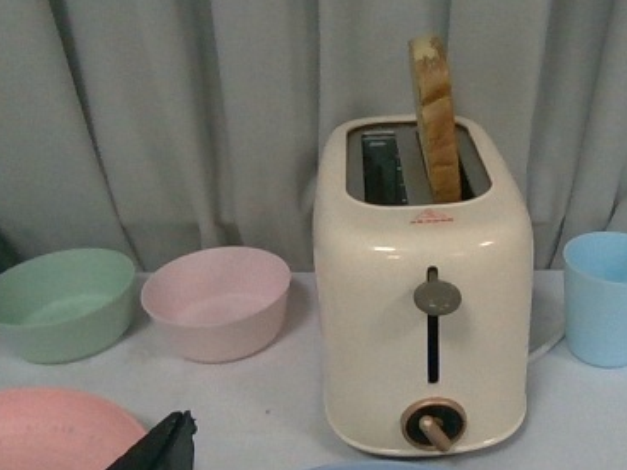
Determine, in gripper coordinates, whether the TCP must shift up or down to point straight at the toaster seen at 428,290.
Down.
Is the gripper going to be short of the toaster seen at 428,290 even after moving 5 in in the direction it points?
Yes.
